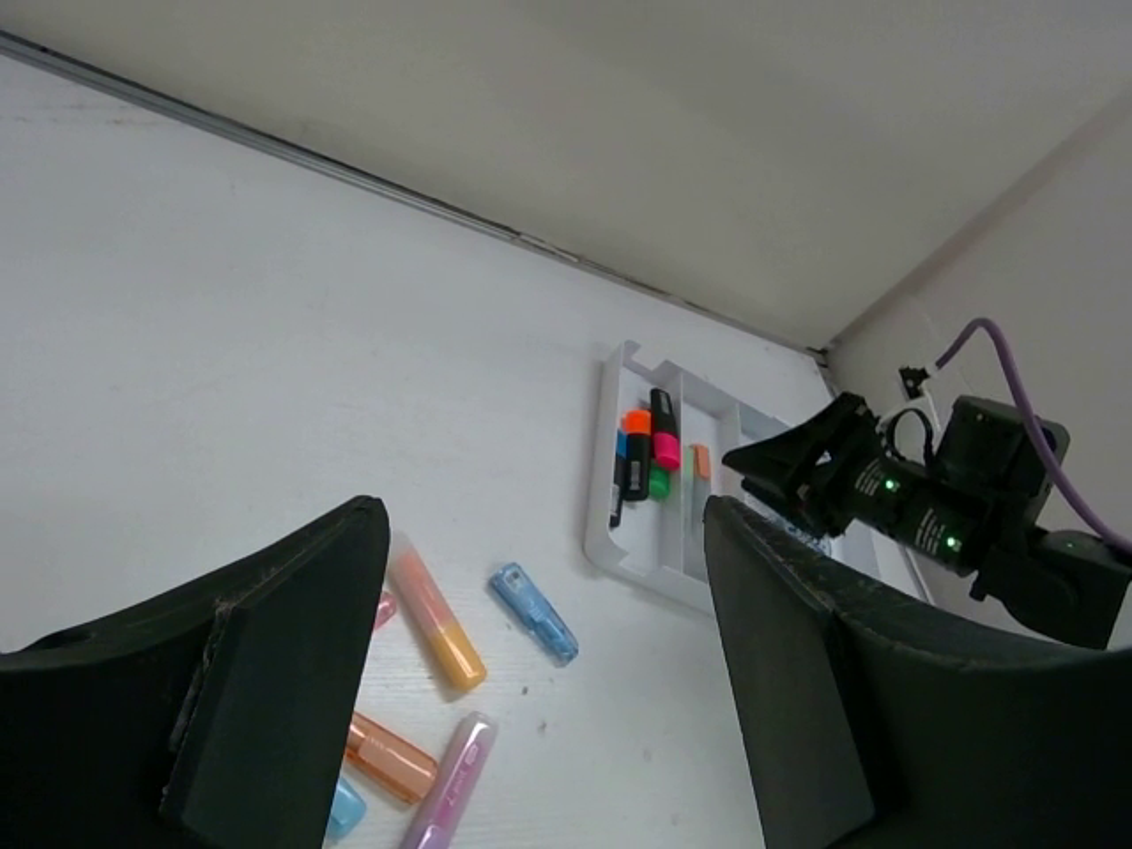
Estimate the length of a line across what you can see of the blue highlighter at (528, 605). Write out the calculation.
True span ≈ 8.6 cm
Opposite edges: (495, 570), (575, 655)
Span in the image = √((575 − 495)² + (655 − 570)²) = 117 px
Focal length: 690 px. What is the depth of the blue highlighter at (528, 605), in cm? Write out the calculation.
Distance from the camera = focal length × true span ÷ span in the image = 690 × 8.6 ÷ 117 = 50.7 cm
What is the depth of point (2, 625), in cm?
34.5
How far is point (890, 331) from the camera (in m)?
1.01
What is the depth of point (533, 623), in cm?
50.7
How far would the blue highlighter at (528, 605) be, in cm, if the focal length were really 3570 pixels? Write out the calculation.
Distance from the camera = focal length × true span ÷ span in the image = 3570 × 8.6 ÷ 117 = 262.4 cm
